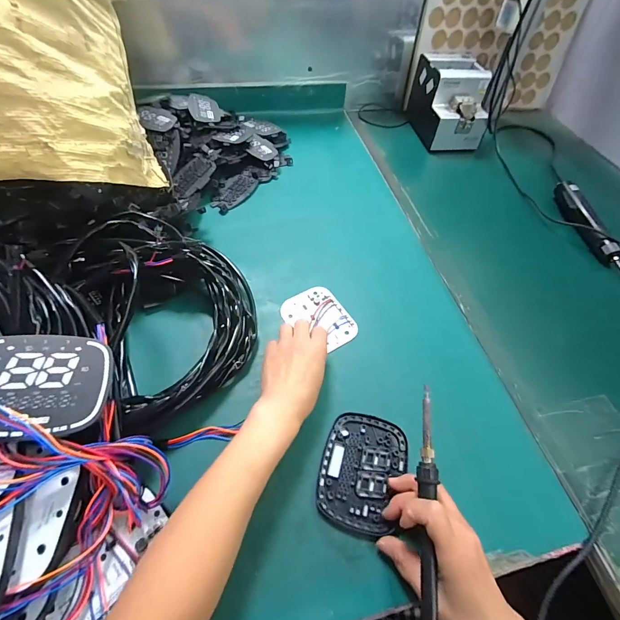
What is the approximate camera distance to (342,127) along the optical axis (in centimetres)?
83.5

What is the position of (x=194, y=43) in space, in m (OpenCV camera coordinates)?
(-0.534, -1.253, 1.531)

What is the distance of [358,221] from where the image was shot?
1.974 feet

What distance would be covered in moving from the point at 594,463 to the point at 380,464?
25.2 centimetres

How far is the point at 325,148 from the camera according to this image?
2.549 ft

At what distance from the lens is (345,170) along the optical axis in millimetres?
707

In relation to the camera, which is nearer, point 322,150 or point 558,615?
point 558,615

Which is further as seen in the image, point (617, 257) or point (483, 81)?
point (483, 81)

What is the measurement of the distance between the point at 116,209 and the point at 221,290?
0.205 metres

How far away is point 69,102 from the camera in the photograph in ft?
1.342

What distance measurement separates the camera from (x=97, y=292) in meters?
0.488

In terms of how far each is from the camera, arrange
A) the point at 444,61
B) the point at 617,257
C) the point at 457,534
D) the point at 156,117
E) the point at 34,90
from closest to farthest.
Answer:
the point at 457,534 < the point at 34,90 < the point at 617,257 < the point at 156,117 < the point at 444,61

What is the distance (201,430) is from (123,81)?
1.688ft

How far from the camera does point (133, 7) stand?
701mm

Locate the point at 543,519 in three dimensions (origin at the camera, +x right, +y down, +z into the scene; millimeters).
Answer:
(297, 262, 425)

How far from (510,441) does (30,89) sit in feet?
2.397

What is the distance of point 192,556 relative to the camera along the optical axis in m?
0.256

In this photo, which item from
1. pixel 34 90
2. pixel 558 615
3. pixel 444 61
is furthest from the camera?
pixel 444 61

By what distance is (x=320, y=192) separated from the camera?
2.151ft

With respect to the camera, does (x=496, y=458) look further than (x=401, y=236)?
No

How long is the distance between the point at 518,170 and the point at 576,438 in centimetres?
59.3

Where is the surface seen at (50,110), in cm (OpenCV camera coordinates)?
(-30.3, -23.5, 39.6)

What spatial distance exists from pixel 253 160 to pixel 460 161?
19.08 inches
